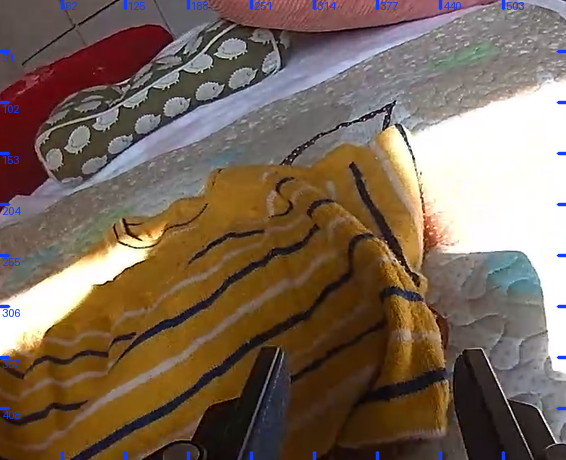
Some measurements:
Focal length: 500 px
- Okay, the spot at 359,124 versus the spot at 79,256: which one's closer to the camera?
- The spot at 359,124
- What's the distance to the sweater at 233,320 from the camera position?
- ~25.1 cm
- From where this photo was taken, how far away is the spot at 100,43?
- ~123.7 cm
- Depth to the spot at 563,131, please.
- ~28.7 cm
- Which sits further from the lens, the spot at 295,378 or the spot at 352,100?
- The spot at 352,100
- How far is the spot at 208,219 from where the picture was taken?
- ~34.9 cm
